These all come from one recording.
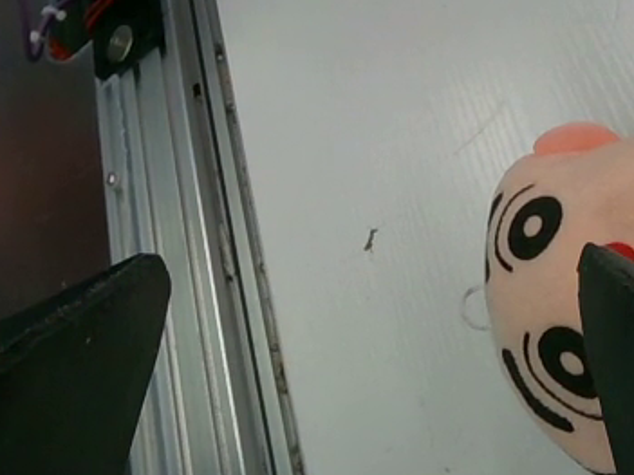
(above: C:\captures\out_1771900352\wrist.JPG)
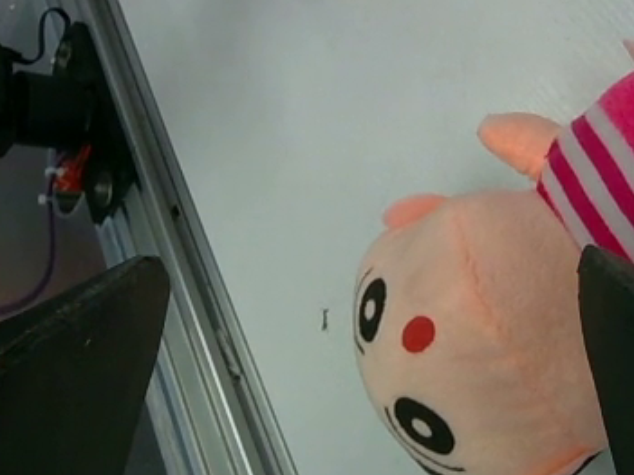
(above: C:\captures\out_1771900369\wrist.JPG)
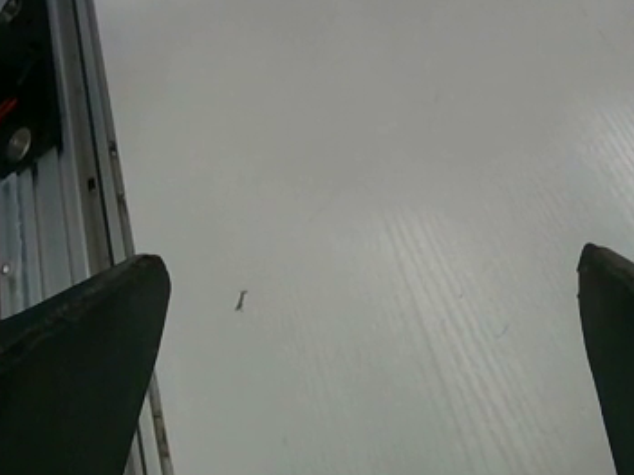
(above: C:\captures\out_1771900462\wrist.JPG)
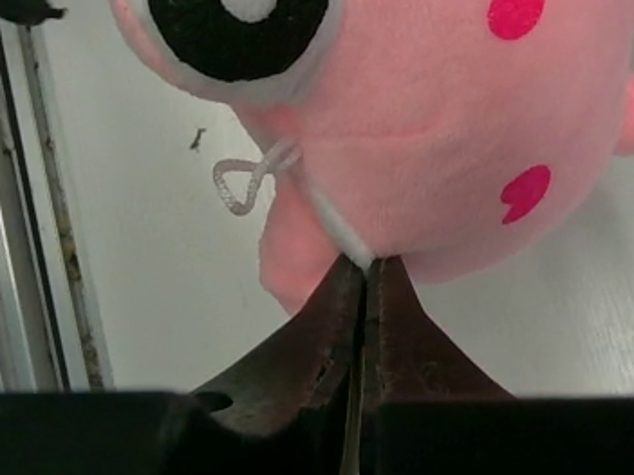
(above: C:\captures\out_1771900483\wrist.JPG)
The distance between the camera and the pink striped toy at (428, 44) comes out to 115 mm.
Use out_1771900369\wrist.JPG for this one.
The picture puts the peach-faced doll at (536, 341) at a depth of 204 mm.
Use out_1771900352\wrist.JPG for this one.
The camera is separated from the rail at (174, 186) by 476 mm.
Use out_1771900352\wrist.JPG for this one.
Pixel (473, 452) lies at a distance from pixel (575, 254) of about 140 mm.
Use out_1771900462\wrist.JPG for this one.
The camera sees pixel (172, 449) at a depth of 417 mm.
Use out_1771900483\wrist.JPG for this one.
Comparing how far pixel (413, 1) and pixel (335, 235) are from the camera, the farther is pixel (335, 235).
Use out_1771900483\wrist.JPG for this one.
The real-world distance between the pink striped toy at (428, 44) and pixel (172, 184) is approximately 262 mm.
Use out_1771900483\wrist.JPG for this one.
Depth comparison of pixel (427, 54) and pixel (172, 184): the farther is pixel (172, 184).
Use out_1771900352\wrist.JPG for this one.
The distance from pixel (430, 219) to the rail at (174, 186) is 199 mm.
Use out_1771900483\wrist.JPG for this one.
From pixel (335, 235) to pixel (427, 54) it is 39 mm.
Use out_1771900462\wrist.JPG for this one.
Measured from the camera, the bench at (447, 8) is 394 mm away.
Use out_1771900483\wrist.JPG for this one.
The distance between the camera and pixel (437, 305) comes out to 323 mm.
